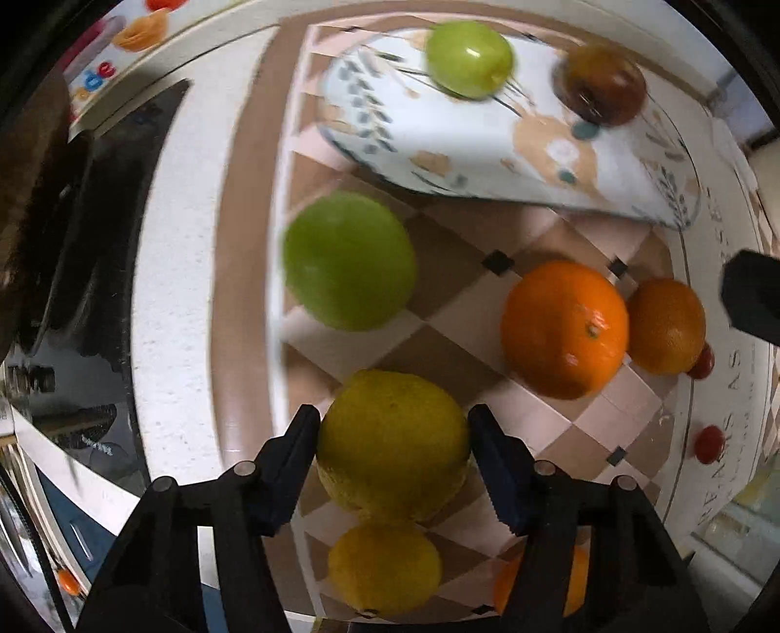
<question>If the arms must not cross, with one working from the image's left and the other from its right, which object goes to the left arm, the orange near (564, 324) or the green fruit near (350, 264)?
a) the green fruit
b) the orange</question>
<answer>a</answer>
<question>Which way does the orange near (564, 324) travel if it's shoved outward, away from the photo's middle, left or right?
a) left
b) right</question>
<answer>b</answer>
